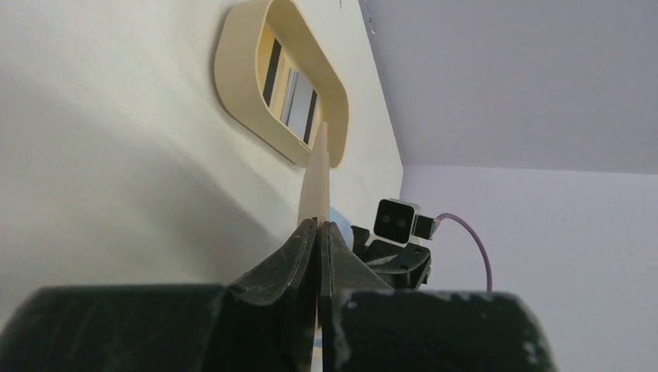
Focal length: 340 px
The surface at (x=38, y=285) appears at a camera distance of 0.155 m.
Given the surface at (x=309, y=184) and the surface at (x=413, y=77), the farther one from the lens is the surface at (x=413, y=77).
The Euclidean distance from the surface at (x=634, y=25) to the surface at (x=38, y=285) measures 0.724 m.
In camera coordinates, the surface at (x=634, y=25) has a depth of 0.488 m.
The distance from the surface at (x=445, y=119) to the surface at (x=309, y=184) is 0.668 m.
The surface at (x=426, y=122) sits 0.800 m from the camera.
